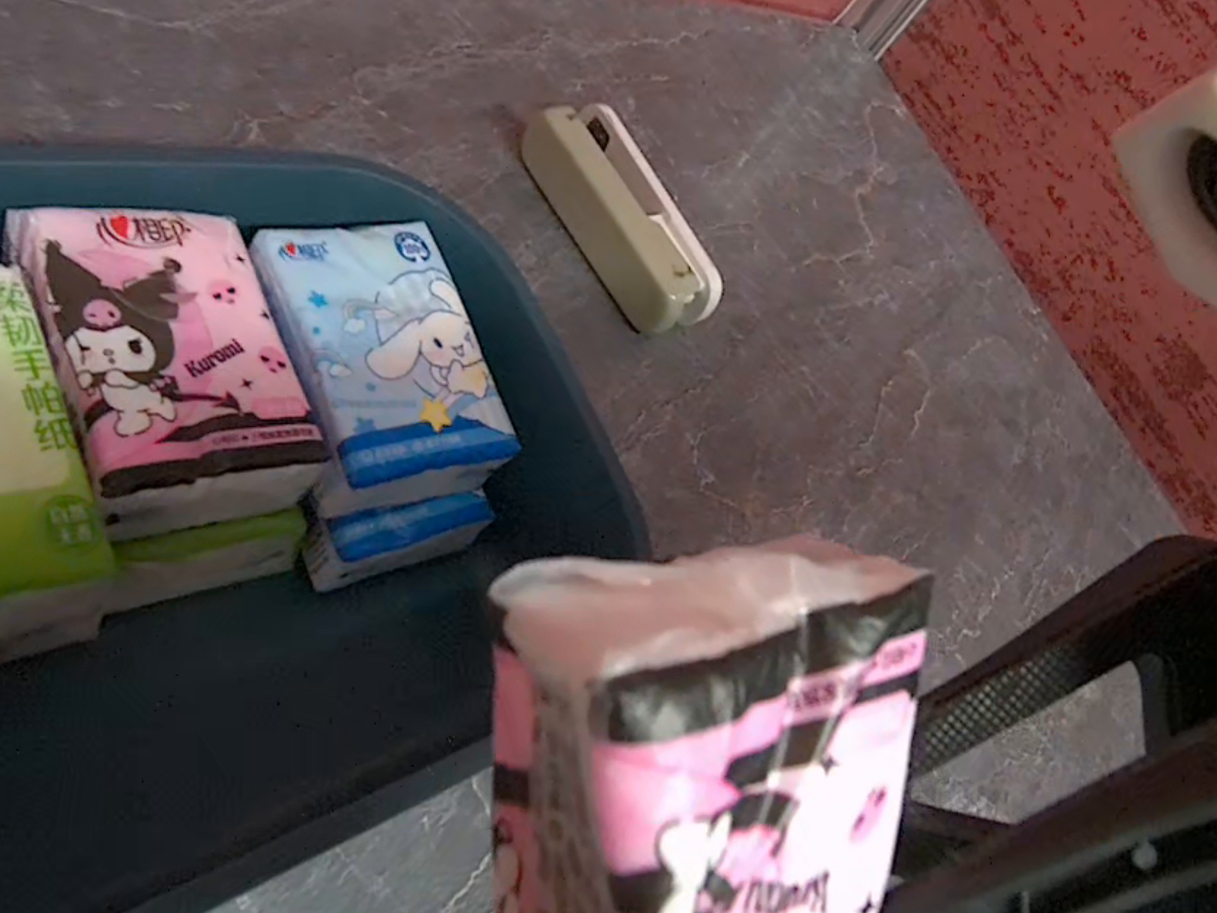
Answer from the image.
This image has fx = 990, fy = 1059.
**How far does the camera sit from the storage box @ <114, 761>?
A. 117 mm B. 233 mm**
B. 233 mm

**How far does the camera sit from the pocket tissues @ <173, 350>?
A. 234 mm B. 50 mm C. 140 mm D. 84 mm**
A. 234 mm

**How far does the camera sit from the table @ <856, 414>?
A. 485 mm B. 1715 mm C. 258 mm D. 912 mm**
A. 485 mm

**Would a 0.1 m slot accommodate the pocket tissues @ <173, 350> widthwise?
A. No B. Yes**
B. Yes

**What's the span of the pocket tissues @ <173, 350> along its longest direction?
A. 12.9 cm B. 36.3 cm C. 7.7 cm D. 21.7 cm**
C. 7.7 cm

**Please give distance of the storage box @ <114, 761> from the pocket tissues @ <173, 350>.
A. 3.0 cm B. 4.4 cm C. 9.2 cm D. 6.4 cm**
C. 9.2 cm

